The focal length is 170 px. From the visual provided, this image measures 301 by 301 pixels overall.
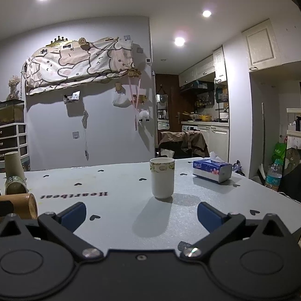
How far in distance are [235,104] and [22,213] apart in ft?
7.161

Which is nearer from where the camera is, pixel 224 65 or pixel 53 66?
pixel 53 66

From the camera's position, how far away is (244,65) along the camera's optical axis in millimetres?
1544

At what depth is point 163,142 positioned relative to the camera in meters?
1.504

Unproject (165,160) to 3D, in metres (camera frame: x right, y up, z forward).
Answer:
(0.041, -0.028, 0.475)

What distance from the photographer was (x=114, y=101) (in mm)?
1378

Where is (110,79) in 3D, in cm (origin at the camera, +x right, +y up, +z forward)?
(-32.7, 59.3, 133.2)

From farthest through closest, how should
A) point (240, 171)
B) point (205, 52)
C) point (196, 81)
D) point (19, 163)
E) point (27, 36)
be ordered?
point (196, 81) → point (205, 52) → point (240, 171) → point (27, 36) → point (19, 163)

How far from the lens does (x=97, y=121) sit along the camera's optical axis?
1378 millimetres

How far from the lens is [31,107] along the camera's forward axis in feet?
4.005

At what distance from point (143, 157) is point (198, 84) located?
216.2cm

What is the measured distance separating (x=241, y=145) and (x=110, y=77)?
1577 mm

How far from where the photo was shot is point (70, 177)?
659 millimetres

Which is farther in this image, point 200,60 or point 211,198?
point 200,60

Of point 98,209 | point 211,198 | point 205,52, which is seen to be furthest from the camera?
point 205,52

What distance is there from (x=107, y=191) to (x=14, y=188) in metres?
0.297

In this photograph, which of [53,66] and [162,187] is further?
[53,66]

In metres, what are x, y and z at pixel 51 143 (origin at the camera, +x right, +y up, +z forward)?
(-0.855, 0.070, 1.315)

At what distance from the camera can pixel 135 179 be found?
2.024 ft

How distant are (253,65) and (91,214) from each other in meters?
1.914

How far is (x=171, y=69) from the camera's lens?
125.56 inches

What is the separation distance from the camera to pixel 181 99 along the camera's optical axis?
144.58 inches

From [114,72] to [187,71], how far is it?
2310 mm
